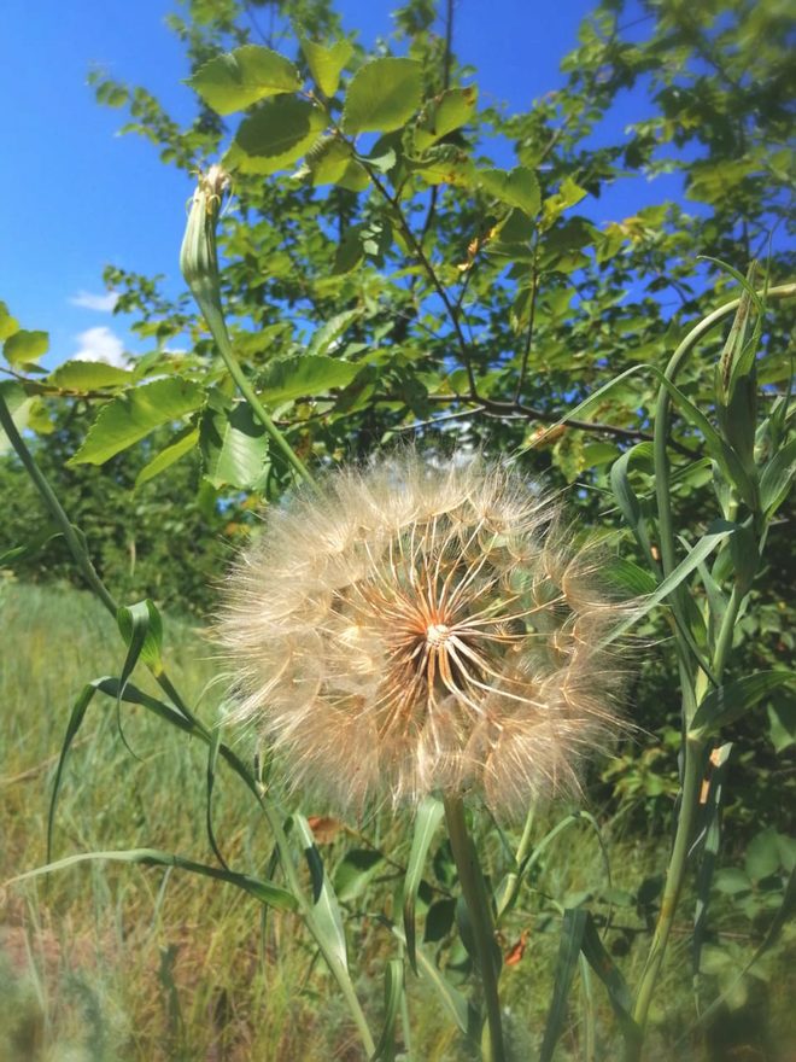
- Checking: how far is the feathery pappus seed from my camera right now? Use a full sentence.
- Seen from the camera, the feathery pappus seed lies at a depth of 28.8cm.
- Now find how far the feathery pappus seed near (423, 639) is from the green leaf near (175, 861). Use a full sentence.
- Measured point to point, the green leaf near (175, 861) and the feathery pappus seed near (423, 639) are 7.7cm apart.
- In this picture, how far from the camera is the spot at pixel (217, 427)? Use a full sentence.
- The camera sees the spot at pixel (217, 427) at a depth of 31.9cm.
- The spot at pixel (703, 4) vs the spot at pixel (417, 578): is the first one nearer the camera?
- yep
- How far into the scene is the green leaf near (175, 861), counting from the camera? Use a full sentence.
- In camera coordinates, the green leaf near (175, 861) has a depth of 27.2cm.
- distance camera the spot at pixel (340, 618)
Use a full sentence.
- From the viewpoint of this photo, the spot at pixel (340, 618) is 28.6cm away.
